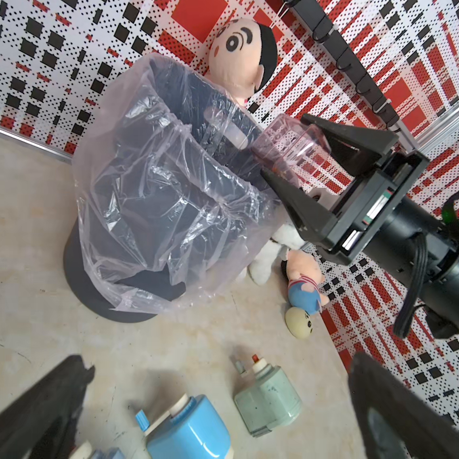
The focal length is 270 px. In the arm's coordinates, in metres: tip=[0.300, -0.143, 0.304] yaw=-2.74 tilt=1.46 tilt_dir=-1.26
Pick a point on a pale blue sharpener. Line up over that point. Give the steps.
Pale blue sharpener: at (188, 432)
Spot straight below the gripper: below the picture
Offset right in the picture ≈ 0.132 m
Offset up in the picture ≈ 0.062 m
Picture right, in the arm's axes = (cos(yaw), sin(yaw)) = (cos(-2.74), sin(-2.74)) = (-0.920, -0.391)
Picture up, in the arm's axes = (-sin(yaw), cos(yaw)) = (0.391, -0.920)
Move = offset right × picture right + offset up × picture up = 0.132 × (-0.920, -0.391) + 0.062 × (0.391, -0.920) = (-0.097, -0.109) m
Target = tip + move = (0.300, -0.143) + (-0.097, -0.109) = (0.203, -0.252) m
Length of the move = √((-0.097)² + (-0.109)²) = 0.146 m
Lined up before the move (within 0.02 m)? 0.146 ≥ 0.02, so no
